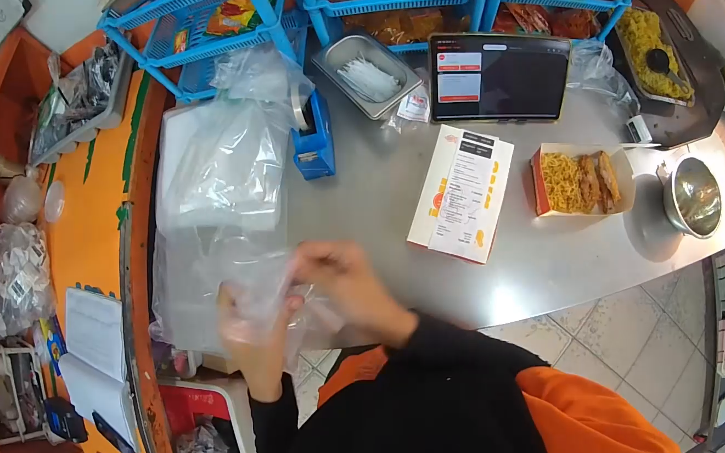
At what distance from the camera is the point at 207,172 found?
55.6cm

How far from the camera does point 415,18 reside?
588 millimetres

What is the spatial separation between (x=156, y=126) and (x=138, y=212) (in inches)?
9.10

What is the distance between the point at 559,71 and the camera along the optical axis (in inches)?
18.74

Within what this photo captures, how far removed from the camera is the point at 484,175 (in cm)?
42.3

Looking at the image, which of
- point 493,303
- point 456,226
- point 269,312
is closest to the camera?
point 269,312

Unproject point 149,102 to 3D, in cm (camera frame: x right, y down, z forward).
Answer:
(-56.1, -30.7, 70.7)

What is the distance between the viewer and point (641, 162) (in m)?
0.497

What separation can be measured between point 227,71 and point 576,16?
746mm

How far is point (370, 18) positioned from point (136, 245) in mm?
724

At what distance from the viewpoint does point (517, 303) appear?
21.30 inches

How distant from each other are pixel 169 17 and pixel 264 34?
271 mm

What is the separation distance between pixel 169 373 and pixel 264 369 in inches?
38.91

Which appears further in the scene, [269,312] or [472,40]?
[472,40]

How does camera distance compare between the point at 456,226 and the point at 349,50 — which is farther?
the point at 349,50

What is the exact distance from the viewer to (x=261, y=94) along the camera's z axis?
54.2 cm

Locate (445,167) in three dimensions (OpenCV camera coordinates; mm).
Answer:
(109, -77, 433)

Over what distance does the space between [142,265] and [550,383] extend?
2.707 ft

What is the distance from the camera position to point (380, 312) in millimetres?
306

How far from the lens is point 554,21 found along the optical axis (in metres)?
0.551

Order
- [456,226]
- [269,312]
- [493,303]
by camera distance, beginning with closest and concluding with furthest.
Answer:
[269,312]
[456,226]
[493,303]

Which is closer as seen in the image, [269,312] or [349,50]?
[269,312]

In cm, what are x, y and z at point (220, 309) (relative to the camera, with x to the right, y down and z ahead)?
(-14.2, 8.5, 31.1)
